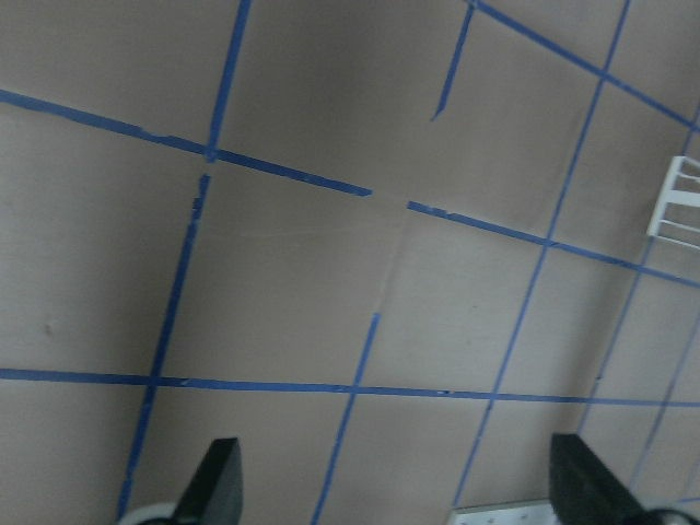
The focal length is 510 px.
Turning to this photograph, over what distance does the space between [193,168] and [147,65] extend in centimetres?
9.7

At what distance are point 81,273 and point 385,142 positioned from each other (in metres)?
0.337

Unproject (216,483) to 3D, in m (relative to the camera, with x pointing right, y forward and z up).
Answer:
(-0.033, 0.122, -0.053)

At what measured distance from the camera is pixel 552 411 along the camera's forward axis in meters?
0.831

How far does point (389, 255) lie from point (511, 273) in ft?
0.674

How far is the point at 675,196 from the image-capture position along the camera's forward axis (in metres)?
0.801

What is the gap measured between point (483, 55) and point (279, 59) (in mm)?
255

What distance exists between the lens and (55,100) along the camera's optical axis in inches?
16.59

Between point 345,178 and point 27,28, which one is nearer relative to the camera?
point 27,28

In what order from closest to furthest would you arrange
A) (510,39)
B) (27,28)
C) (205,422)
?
(27,28) → (205,422) → (510,39)

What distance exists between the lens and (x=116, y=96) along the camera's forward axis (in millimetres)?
441

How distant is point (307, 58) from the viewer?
508 mm

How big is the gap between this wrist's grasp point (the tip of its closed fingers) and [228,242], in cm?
39.2

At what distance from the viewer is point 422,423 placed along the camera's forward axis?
70.6 cm

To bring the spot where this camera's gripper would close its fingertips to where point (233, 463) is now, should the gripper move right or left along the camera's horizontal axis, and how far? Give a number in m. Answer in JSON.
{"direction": "left", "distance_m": 0.045}

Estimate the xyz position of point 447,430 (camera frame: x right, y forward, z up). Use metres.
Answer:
(0.137, 0.732, -0.239)

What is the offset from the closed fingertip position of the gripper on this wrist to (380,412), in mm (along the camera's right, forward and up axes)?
(23, 504, -137)

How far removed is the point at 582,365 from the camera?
2.757 ft

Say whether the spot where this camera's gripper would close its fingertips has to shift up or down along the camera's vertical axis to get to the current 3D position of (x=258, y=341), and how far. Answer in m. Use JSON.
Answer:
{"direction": "down", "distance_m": 0.028}

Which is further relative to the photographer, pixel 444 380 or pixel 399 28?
pixel 444 380

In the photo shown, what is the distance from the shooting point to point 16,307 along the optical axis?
446mm

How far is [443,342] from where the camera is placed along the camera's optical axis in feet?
2.250

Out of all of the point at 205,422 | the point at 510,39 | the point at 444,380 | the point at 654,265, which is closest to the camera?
the point at 205,422

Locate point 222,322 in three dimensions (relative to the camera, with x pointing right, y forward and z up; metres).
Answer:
(-0.138, 0.535, -0.061)

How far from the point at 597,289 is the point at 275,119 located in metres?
0.584

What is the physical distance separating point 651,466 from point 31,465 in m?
1.092

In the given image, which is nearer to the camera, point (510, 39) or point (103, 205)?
point (103, 205)
